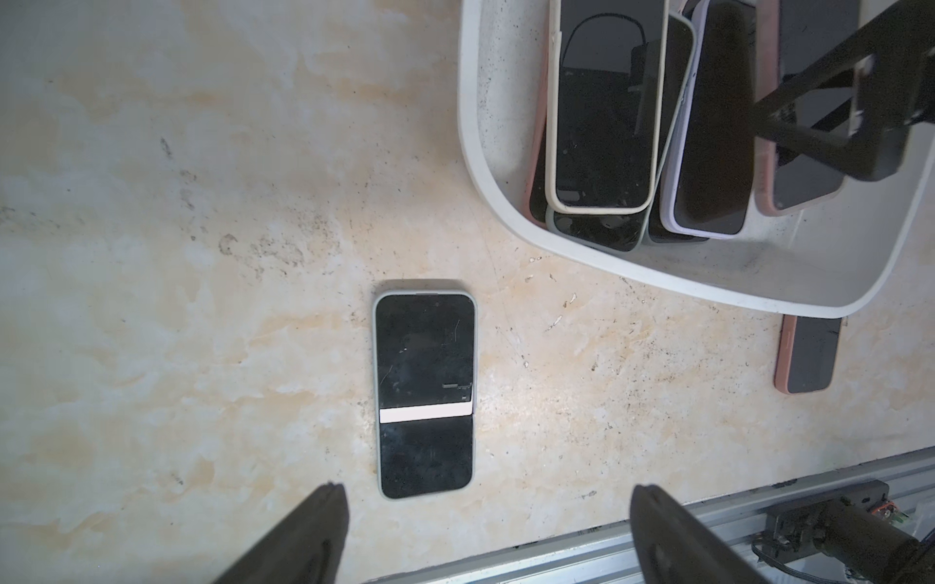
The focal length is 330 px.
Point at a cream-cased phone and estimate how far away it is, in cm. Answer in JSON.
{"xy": [605, 110], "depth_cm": 20.1}
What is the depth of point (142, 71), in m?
0.178
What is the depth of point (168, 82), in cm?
18.2
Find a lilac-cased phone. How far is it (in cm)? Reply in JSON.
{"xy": [708, 125], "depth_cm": 22.3}
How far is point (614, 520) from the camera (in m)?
0.311
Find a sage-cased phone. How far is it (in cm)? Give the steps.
Position in the image: (425, 390)
Opposite edges: (424, 290), (426, 493)
Size in pixels = √((426 - 424)² + (493 - 290)²) = 203 px
Actual size ≈ 14.5 cm
Distance = focal length × actual size / size in pixels = 330 × 14.5 / 203 = 23.6 cm
